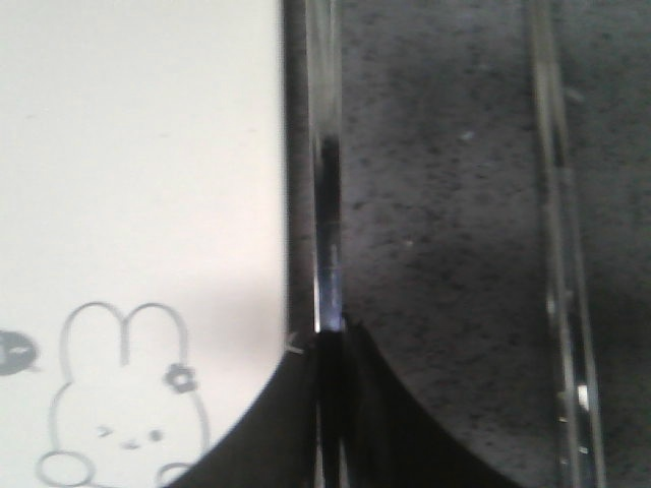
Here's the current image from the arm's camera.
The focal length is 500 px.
the depth at the spot at pixel x=276, y=124, in meters? approx. 0.179 m
How far from the camera would you say the spot at pixel x=189, y=76 is, in meters? approx. 0.184 m
Looking at this photo, what's the depth of the spot at pixel x=600, y=289, in meters? approx. 0.170 m
Quick check: how far is the spot at pixel x=183, y=82 from the spot at pixel x=387, y=417, in meters? approx. 0.148 m
How far does the camera sit from the spot at pixel x=567, y=369, in meters? approx. 0.170 m
How much distance separates the camera from the spot at pixel x=456, y=191, in meters? approx. 0.175 m
